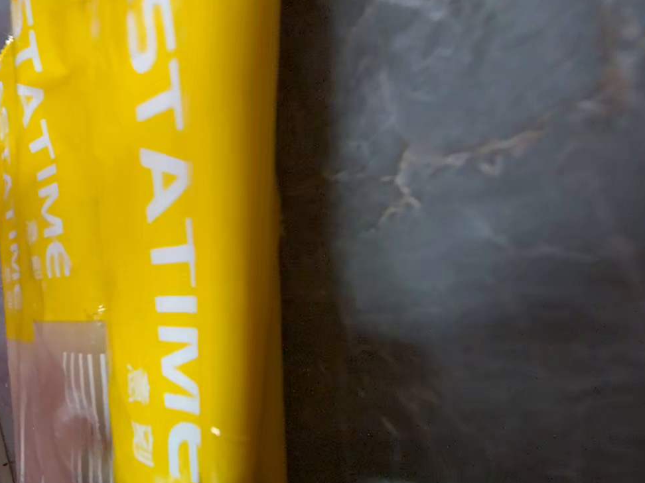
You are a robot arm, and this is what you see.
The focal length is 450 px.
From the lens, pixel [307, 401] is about 10.3 cm away.
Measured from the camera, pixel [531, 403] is 7.4 cm away.
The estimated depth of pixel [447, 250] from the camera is 8.2 cm.
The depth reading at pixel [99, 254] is 13.7 cm.
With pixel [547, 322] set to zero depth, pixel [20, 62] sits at 7.2 cm.
